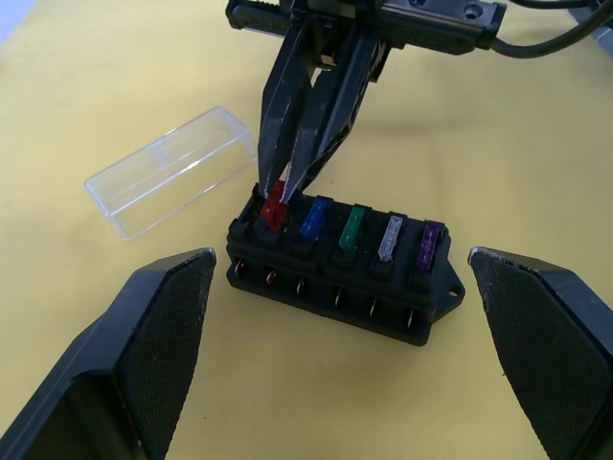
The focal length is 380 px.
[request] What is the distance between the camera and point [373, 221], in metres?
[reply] 0.167m
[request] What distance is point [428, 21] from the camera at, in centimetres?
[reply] 14.7cm
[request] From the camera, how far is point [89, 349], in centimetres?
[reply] 5.9cm
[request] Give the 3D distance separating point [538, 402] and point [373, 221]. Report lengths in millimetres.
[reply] 103mm
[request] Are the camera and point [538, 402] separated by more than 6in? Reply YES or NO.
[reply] NO
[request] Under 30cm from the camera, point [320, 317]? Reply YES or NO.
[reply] YES
